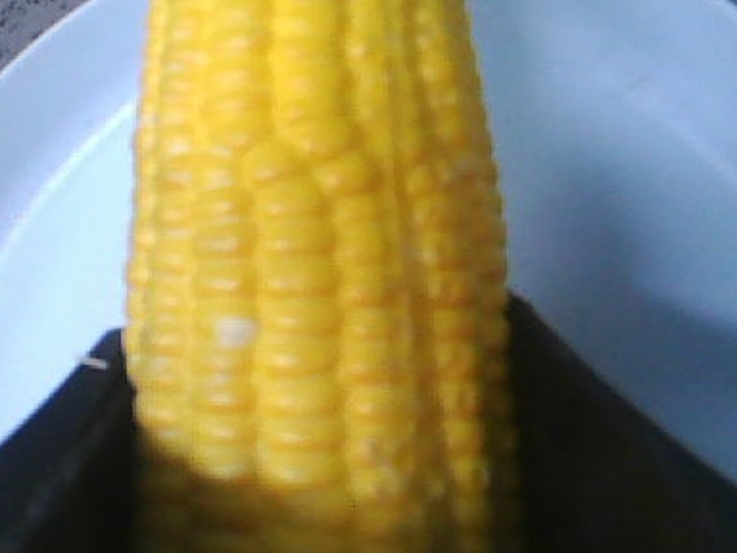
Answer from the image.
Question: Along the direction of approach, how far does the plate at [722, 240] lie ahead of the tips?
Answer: 28 millimeters

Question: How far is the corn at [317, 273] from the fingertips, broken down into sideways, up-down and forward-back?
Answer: 2 millimeters left, 26 millimeters up, 16 millimeters back

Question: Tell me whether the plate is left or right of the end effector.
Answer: Right

